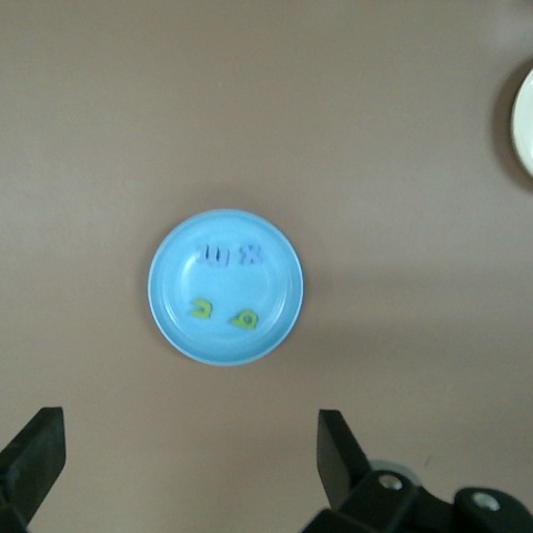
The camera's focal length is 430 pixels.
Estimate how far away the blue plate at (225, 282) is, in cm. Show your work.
Physical size ~ 20.0 cm
Edge pixels: (225, 210), (225, 364)
Size in pixels = 364 - 210 = 154 px
Distance = focal length * physical size / size in pixels = 430 * 20.0 / 154 = 55.8 cm
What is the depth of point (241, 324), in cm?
57.4
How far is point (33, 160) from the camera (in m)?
0.551
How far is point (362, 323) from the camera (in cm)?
59.5
